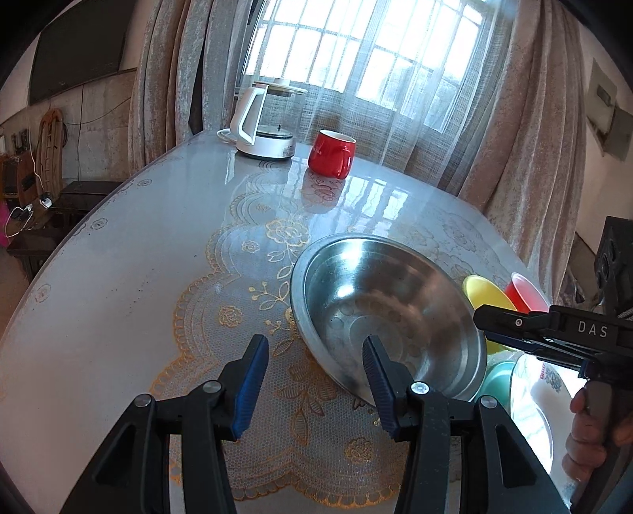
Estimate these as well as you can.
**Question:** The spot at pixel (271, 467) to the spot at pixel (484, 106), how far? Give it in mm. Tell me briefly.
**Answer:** 1252 mm or so.

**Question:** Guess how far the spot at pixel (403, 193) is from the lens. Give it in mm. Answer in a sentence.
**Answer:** The spot at pixel (403, 193) sits about 540 mm away.

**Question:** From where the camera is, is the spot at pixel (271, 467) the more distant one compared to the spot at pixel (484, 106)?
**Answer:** No

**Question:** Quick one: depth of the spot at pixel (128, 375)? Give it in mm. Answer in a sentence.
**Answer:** I'd estimate 126 mm.

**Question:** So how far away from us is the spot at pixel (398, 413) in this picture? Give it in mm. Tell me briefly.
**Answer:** Somewhere near 68 mm.

